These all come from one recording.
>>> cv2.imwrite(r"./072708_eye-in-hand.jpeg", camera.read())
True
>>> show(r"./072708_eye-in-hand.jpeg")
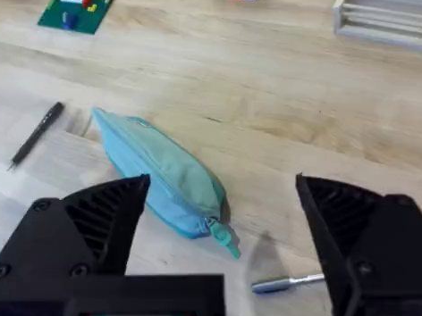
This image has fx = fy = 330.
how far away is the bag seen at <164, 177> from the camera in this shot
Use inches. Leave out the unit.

14.6

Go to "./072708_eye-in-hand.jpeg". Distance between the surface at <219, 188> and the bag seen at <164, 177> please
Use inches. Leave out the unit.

3.2

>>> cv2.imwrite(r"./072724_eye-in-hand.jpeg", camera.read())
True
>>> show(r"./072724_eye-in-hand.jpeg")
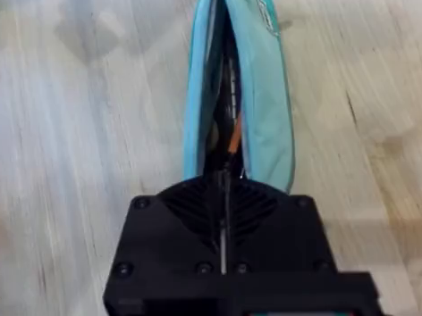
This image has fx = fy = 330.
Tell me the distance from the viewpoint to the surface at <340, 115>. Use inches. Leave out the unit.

11.5

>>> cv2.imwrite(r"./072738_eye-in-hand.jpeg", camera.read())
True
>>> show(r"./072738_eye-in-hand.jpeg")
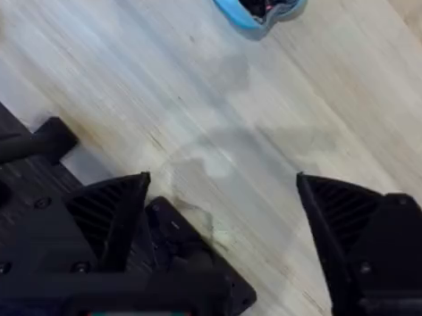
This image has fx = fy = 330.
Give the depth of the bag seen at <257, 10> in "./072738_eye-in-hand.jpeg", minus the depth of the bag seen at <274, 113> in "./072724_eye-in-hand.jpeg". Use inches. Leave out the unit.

4.8

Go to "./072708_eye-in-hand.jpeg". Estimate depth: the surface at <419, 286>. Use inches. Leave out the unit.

3.9

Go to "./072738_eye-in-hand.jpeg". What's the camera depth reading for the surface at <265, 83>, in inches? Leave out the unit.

16.4

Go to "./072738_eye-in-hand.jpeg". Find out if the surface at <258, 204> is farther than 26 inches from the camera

No.

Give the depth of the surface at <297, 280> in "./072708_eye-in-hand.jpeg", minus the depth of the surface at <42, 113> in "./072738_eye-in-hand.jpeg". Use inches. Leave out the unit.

-2.3

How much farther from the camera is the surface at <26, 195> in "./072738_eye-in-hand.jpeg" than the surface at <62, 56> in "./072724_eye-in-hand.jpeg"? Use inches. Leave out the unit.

35.7

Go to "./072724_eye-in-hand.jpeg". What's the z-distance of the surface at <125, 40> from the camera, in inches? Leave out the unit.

13.7

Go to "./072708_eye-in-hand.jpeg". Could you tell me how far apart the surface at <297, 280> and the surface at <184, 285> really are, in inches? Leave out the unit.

12.4

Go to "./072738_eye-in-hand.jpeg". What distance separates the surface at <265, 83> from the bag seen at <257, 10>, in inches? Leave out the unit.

3.5

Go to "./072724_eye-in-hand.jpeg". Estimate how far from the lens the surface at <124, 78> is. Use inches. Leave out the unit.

13.5

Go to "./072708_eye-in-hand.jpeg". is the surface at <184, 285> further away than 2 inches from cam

Yes.

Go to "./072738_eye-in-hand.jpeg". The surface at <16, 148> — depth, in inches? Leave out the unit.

13.3

